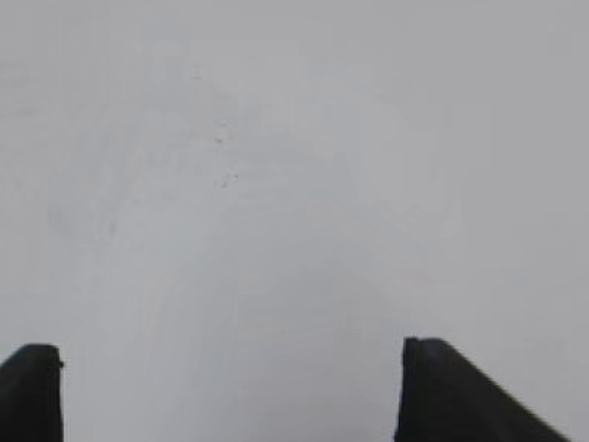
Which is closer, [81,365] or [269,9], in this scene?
[81,365]

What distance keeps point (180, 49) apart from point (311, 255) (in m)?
0.195

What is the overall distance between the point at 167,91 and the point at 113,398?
22.5cm

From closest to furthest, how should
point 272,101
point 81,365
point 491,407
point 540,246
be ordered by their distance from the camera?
point 491,407
point 81,365
point 540,246
point 272,101

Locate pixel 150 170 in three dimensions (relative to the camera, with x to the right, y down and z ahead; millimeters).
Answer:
(-90, -32, 452)

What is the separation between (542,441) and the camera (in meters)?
0.088

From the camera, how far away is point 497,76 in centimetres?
52.1

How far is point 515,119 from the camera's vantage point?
1.625ft

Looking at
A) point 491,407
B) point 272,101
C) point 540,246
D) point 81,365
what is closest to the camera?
point 491,407

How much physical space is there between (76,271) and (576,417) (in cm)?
26.9

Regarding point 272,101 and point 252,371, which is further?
point 272,101

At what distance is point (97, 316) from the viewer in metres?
0.382

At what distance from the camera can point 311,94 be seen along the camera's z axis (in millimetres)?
499

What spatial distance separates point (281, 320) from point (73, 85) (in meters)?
0.228

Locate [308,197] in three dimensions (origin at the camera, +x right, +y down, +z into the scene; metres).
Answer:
(0.009, -0.015, 0.448)

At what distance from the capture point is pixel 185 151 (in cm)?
46.4

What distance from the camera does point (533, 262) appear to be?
424mm

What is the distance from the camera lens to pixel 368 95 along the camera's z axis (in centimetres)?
50.2

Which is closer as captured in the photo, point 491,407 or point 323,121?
point 491,407

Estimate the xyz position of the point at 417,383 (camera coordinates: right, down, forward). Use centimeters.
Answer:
(1.8, 2.4, 11.1)

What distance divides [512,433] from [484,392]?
11mm

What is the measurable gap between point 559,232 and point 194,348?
224 millimetres

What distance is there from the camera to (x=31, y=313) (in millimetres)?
380
